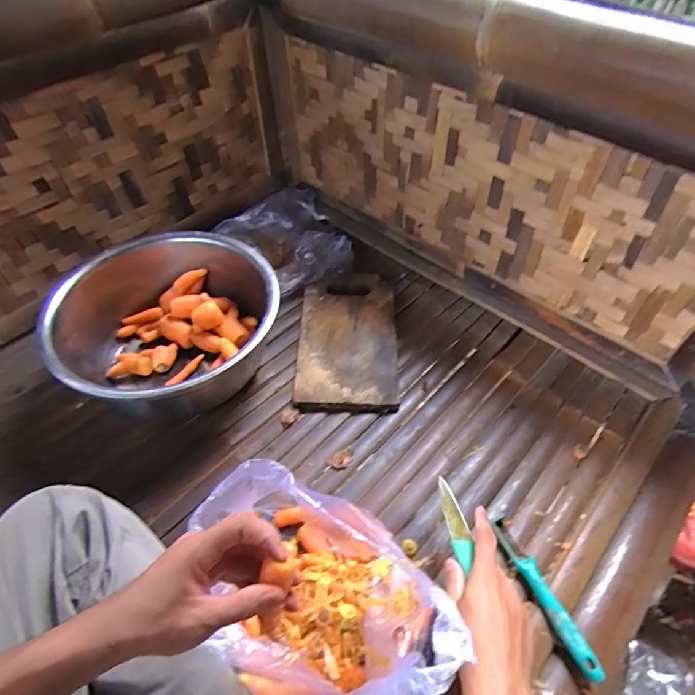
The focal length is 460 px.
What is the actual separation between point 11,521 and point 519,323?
28.66 inches

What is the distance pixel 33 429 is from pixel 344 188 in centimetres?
66.0

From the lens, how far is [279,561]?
33.3cm

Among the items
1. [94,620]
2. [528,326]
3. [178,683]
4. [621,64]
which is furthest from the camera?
[528,326]

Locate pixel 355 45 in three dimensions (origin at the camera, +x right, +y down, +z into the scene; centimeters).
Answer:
(1.2, -46.3, 70.1)

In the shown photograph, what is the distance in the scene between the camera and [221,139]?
2.771 ft

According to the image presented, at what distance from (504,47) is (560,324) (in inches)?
15.71

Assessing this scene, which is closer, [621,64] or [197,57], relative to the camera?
[621,64]

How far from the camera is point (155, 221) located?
830mm

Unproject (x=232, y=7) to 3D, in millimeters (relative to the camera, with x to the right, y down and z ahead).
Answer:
(-189, -561, 756)

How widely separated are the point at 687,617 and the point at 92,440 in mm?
1269

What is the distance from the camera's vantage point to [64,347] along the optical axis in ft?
2.375

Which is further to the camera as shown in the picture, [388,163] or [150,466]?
[388,163]

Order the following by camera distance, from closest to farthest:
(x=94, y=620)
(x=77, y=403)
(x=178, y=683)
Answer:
(x=94, y=620), (x=178, y=683), (x=77, y=403)

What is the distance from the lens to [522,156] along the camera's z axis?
0.628m

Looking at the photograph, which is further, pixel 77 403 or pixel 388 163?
pixel 388 163

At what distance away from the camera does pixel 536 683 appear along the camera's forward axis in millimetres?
460

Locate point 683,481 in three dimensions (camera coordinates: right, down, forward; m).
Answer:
(0.436, 0.174, 0.596)

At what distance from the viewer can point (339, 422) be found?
2.156 feet

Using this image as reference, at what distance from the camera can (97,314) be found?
0.827 m

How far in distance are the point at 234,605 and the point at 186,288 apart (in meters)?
0.547

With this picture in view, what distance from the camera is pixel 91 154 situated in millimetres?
693

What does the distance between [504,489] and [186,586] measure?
418mm
